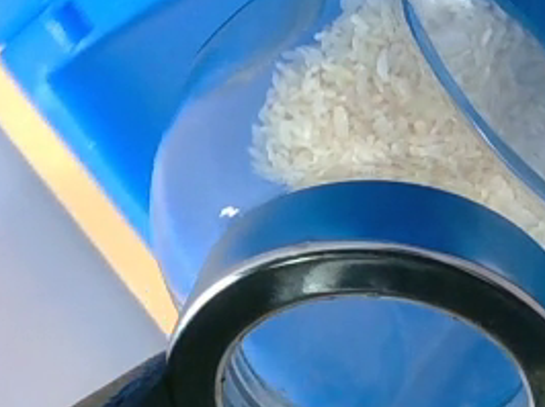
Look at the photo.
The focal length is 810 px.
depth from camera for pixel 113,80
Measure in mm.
roughly 197 mm
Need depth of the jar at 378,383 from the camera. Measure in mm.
roughly 130 mm
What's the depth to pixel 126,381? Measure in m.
roughly 0.135 m
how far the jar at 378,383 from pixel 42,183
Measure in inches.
roughly 17.2 in
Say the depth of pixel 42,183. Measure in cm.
roughly 53.6 cm
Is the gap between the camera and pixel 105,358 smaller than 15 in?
no
